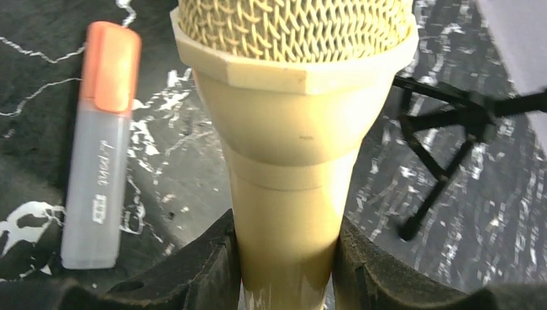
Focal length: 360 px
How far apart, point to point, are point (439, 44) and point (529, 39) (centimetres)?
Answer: approx. 19.2 centimetres
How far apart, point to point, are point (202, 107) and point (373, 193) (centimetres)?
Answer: approx. 16.5 centimetres
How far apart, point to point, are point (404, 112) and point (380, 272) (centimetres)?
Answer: approx. 24.8 centimetres
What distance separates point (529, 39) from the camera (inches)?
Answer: approx. 19.2 inches
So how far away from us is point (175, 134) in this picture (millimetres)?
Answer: approx. 209 millimetres
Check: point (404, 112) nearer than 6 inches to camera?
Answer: no
